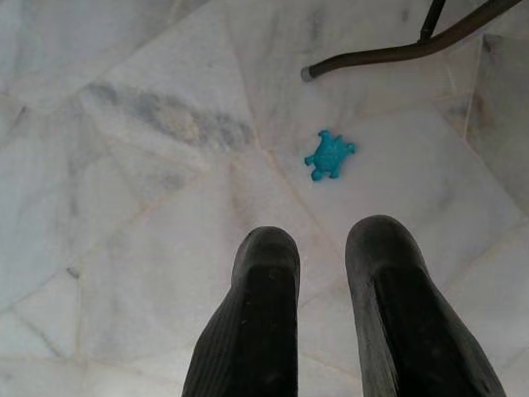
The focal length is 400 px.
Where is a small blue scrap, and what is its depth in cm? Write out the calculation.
Location: (332, 150)
Opposite edges: (312, 180), (341, 135)
Size in pixels = sqrt((341 - 312)^2 + (180 - 135)^2) = 54 px
Actual size ≈ 8.9 cm
Distance from the camera = focal length * actual size / size in pixels = 400 * 8.9 / 54 = 65.9 cm
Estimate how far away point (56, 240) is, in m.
0.74
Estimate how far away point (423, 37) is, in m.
0.55
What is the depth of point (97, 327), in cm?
68.8
